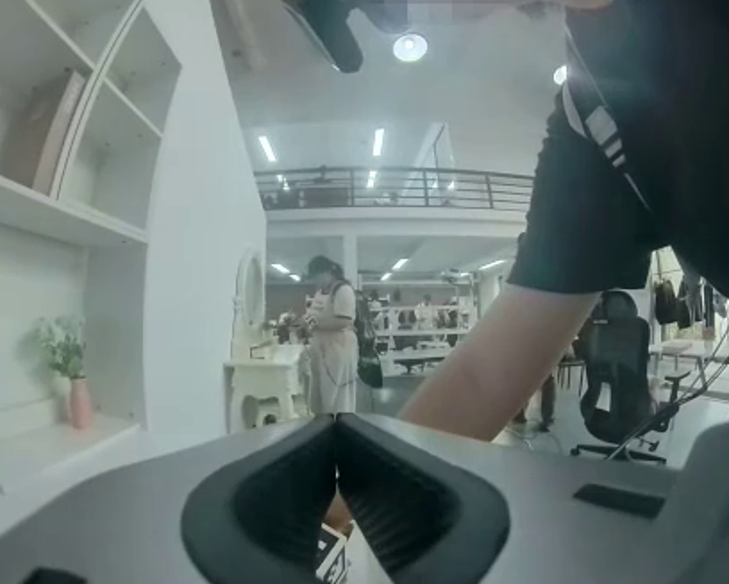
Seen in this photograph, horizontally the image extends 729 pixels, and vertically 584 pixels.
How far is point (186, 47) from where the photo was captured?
0.91 metres

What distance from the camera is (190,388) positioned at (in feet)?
3.86

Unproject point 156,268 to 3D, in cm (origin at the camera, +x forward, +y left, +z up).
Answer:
(91.5, 85.6, 9.3)

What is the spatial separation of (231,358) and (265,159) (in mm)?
4521

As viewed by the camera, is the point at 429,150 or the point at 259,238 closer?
the point at 259,238

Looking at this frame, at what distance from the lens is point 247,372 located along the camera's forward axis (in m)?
1.68

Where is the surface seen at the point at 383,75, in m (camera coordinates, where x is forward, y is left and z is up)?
(4.000, -0.437, 3.805)

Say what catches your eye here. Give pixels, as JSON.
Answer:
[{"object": "small pink vase", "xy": [83, 404]}]

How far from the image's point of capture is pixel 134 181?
586 mm

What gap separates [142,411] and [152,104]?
0.97 meters

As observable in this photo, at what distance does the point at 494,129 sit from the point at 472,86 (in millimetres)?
926

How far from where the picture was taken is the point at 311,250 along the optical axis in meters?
4.80

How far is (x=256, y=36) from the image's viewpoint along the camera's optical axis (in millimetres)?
3372

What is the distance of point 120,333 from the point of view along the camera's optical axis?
565mm

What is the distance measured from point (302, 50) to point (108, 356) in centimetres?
537.1

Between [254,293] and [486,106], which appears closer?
[254,293]

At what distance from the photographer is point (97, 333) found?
0.56 meters

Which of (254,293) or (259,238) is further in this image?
(259,238)
